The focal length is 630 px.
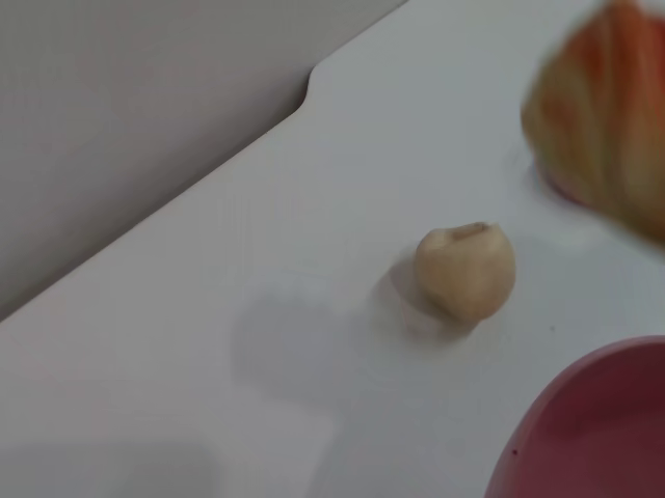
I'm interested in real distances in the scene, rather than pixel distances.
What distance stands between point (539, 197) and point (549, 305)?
0.297ft

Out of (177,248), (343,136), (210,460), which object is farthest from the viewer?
(343,136)

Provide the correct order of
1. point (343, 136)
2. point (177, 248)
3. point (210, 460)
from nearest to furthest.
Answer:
point (210, 460)
point (177, 248)
point (343, 136)

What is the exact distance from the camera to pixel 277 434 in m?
0.32

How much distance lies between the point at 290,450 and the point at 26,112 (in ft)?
0.68

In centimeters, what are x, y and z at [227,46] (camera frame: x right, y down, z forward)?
(-6.2, -12.9, 39.8)

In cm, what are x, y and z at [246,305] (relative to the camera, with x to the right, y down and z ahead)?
(-4.5, 3.1, 36.0)

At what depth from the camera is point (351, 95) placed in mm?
484

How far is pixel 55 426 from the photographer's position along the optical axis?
1.007 ft

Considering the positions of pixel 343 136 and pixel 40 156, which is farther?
pixel 343 136

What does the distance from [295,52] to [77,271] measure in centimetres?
22.4

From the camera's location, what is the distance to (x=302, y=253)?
0.39m

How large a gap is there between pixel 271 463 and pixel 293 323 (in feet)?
0.26

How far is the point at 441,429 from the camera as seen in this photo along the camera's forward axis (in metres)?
0.33

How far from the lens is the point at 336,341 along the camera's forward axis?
0.35 metres

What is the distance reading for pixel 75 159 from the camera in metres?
0.34

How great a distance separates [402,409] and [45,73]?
0.793 ft

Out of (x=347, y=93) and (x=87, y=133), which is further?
(x=347, y=93)

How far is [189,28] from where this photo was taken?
361 mm

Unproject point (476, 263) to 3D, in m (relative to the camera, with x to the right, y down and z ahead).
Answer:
(0.081, 0.006, 0.342)

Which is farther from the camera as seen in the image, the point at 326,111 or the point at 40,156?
the point at 326,111

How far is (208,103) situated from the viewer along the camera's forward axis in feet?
1.36

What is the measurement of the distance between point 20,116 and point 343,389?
0.21 m
